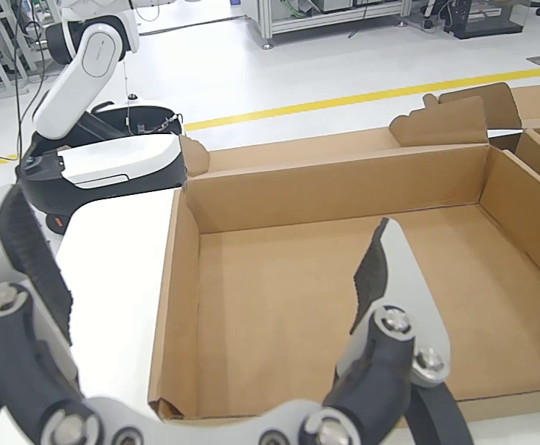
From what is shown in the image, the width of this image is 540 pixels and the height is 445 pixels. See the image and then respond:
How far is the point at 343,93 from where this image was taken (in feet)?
7.108

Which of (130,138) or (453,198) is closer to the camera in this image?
(453,198)

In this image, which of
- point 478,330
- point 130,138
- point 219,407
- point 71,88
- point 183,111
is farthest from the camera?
point 183,111

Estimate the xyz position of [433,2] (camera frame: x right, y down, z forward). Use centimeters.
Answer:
(127.4, -170.7, 279.9)

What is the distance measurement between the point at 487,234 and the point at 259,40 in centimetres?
303.2

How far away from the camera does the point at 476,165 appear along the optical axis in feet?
1.243

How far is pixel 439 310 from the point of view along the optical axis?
311 millimetres

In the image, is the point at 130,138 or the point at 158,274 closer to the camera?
the point at 158,274

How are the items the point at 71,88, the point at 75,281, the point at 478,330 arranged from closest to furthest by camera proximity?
the point at 478,330 → the point at 75,281 → the point at 71,88

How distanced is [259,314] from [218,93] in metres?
2.217

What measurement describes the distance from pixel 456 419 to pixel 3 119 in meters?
3.123

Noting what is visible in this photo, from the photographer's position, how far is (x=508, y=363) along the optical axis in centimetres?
27.7

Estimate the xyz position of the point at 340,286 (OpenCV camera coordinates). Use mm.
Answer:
(61, 57, 330)

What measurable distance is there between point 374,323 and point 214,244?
0.292 m

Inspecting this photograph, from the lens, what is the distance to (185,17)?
144.93 inches

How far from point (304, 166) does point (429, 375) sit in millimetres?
290

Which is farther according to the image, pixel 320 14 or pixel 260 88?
pixel 320 14

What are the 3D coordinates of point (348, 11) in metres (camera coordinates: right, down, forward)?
(0.638, -1.707, 2.838)

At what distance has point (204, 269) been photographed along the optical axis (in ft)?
1.135

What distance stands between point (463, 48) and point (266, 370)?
2939 mm

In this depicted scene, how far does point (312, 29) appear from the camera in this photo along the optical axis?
10.000 ft

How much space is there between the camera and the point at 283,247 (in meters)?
0.365

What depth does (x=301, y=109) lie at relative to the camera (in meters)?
2.043
